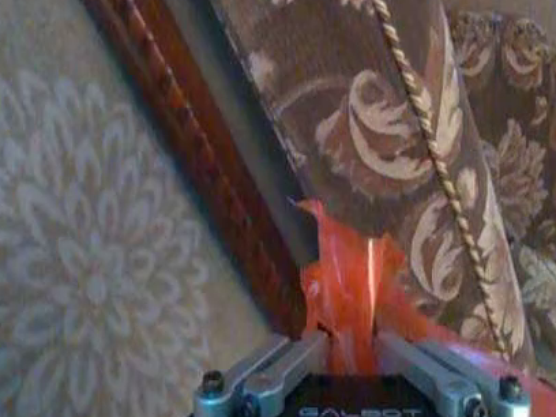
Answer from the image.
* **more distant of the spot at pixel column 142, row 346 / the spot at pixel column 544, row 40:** the spot at pixel column 544, row 40
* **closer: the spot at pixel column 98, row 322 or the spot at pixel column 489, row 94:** the spot at pixel column 98, row 322
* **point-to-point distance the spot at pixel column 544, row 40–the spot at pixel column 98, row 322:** 112.4 centimetres
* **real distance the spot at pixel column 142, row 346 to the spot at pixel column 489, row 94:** 92.1 centimetres
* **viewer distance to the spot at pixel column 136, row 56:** 59.9 centimetres
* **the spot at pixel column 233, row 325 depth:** 83.4 centimetres
